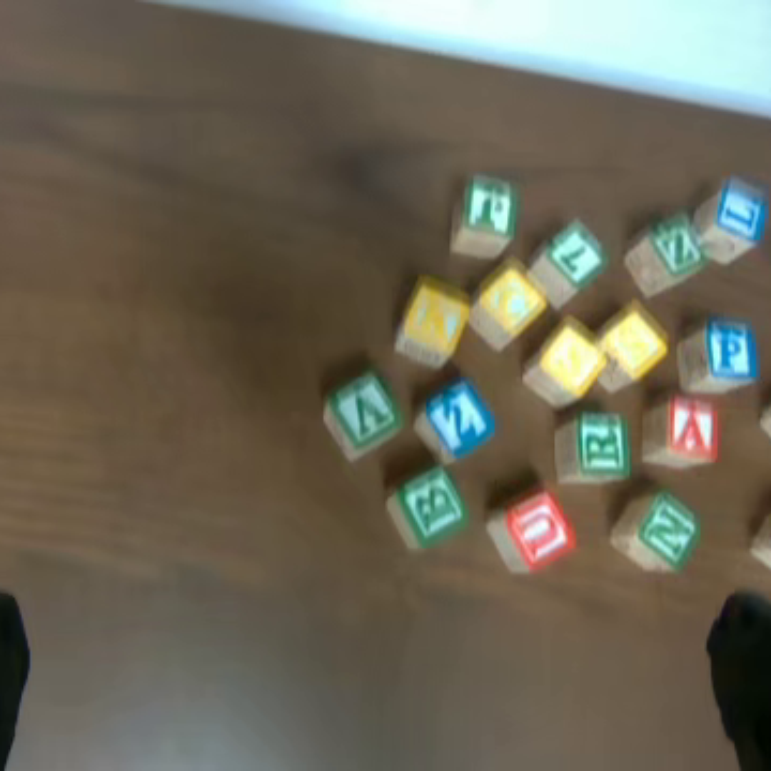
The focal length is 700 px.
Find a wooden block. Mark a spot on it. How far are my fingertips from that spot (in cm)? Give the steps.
Where the fingertips would meet: at (356, 632), depth: about 9.5 cm
Wooden block: at (489, 213), depth: about 40.2 cm
Forward = object depth - fingertip depth = 40.2 - 9.5 = 30.7 cm
Right of the fingertips: about 7.4 cm
Down from the fingertips: about -13.4 cm
Straight-line distance = sqrt(forward^2 + right^2 + down^2) = sqrt(30.7^2 + 7.4^2 + (-13.4)^2) = 34.3 cm
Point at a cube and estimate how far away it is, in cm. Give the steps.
Position in the image: (654, 534)
Opposite edges: (638, 563), (677, 499)
Span in the image = sqrt((677 - 638)^2 + (563 - 499)^2) = 75 px
Physical span: about 4.1 cm
Depth = focal length * physical span / span in the image = 700 * 4.1 / 75 = 38.3 cm
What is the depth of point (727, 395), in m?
0.428
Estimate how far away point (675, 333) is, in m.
0.433
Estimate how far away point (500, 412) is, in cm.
40.3
